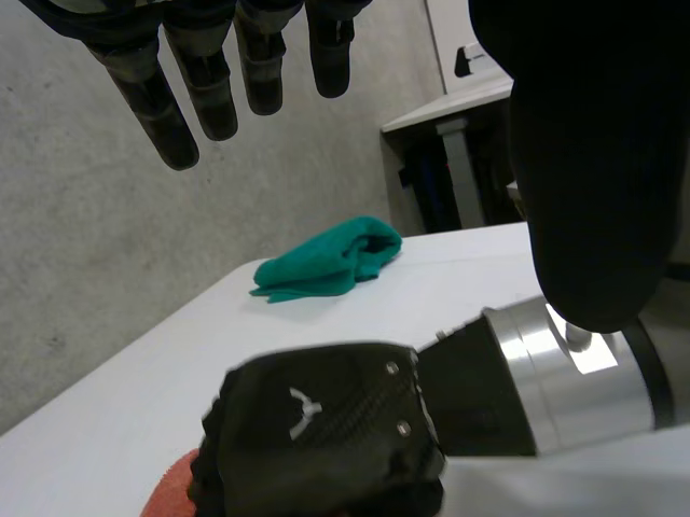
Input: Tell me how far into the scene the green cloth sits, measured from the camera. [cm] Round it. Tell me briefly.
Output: In this image, the depth of the green cloth is roughly 64 centimetres.
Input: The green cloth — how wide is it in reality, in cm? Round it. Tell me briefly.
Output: The true width of the green cloth is 10 centimetres.
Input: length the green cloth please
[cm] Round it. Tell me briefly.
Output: The real-world length of the green cloth comes to approximately 24 centimetres.
